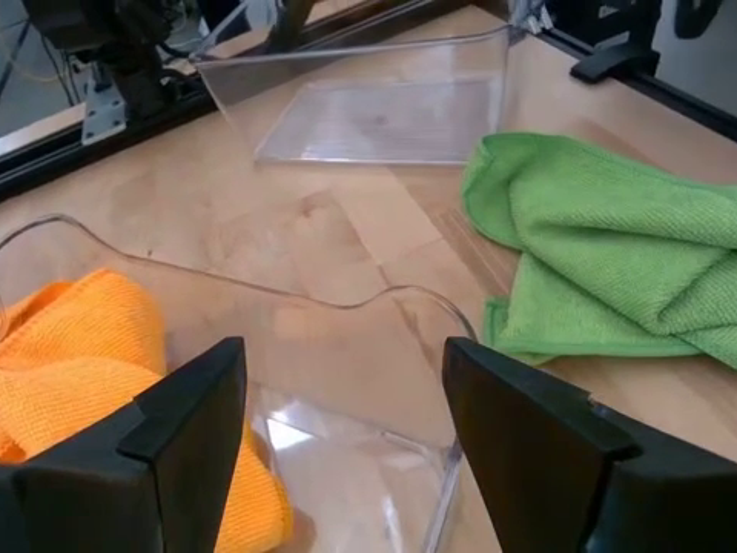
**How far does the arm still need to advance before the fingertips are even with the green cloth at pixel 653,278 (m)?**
Looks like 0.12 m.

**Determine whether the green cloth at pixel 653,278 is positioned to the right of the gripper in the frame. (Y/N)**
Y

